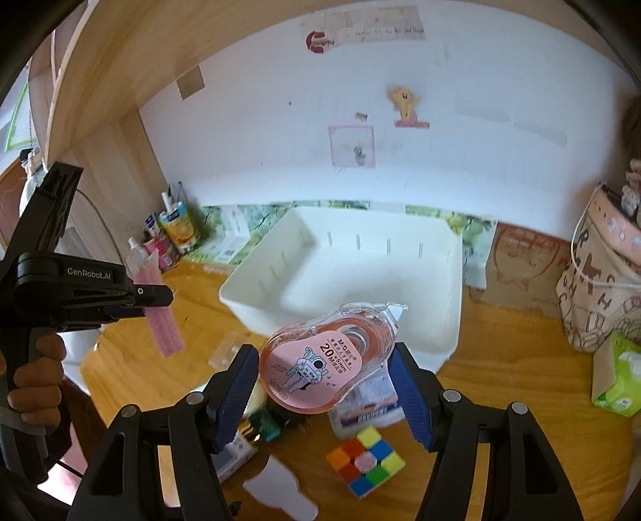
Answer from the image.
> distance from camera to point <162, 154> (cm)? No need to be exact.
48
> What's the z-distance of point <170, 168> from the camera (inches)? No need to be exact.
20
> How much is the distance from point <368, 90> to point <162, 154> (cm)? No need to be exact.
54
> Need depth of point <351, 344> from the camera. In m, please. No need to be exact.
0.11
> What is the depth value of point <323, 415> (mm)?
263
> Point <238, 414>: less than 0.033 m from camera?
Nope
